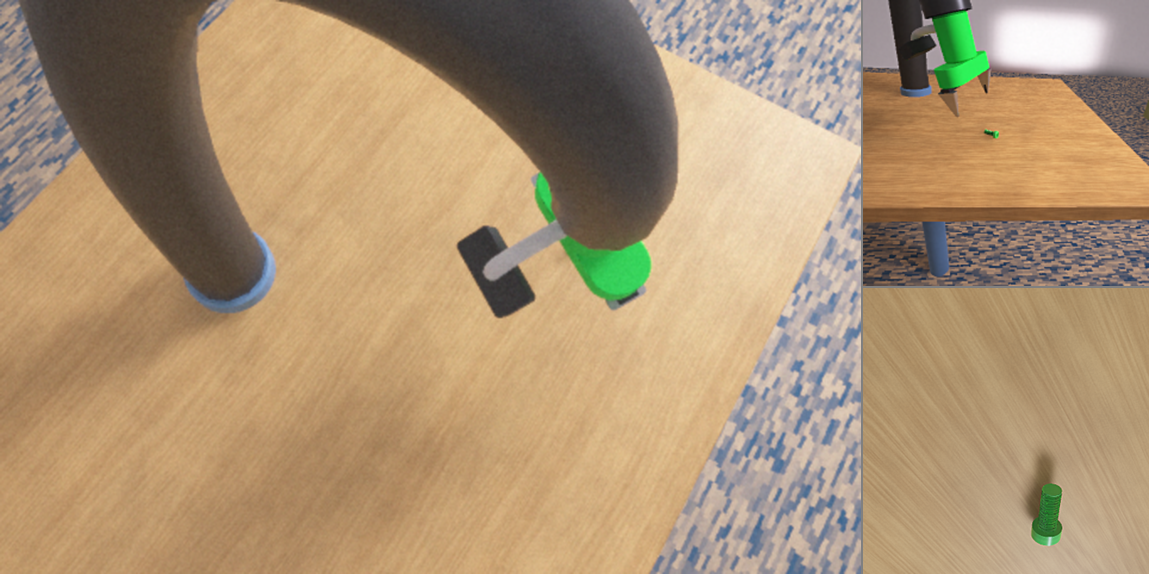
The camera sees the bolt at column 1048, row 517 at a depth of 18.9 centimeters.
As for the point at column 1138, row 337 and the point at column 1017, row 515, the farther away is the point at column 1017, row 515.
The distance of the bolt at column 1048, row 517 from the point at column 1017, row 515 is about 2.0 centimeters.
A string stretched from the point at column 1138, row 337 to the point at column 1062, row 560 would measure 13.1 centimeters.
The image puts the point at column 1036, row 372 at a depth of 16.5 centimeters.
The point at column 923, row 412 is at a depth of 16.9 centimeters.
